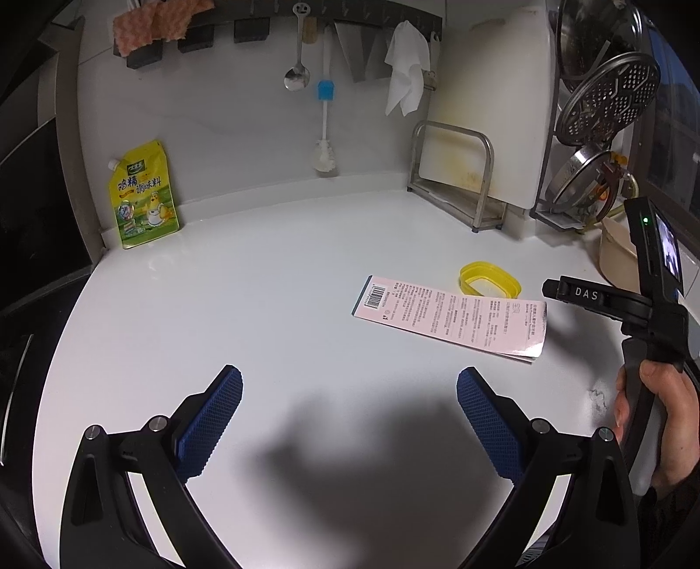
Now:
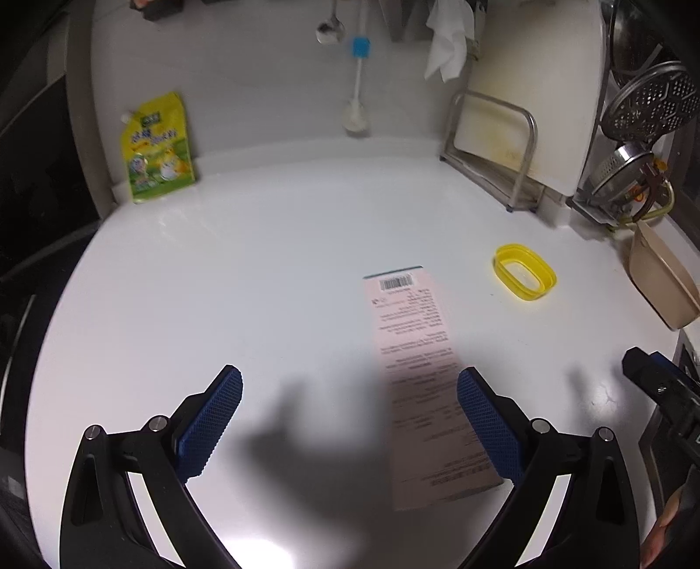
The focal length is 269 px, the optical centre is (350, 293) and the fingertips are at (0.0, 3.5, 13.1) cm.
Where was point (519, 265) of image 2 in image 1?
[485, 281]
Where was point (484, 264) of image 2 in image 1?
[452, 283]
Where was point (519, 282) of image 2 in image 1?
[484, 296]
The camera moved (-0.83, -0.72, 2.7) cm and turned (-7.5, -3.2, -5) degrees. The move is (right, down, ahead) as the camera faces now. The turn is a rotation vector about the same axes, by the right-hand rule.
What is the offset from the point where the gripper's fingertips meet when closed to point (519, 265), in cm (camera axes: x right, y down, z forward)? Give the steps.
Same point in image 1: (485, 281)
Lens distortion: too large to triangulate
Depth: about 26.8 cm
Right of the camera: about 19.7 cm
Down from the camera: about -3.2 cm
From the fingertips = (right, down, depth) - fingertips = (19.7, -3.2, 26.8) - (0.0, 3.5, 13.1) = (19.7, -6.7, 13.7) cm
Is that point where the fingertips would close? no
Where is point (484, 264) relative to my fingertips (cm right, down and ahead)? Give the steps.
Same point in image 1: (452, 283)
Lens distortion: too large to triangulate
Depth: about 26.4 cm
Right of the camera: about 14.6 cm
Down from the camera: about -3.1 cm
From the fingertips = (right, down, depth) - fingertips = (14.6, -3.1, 26.4) - (0.0, 3.5, 13.1) = (14.6, -6.6, 13.3) cm
Is that point where the fingertips would close? no
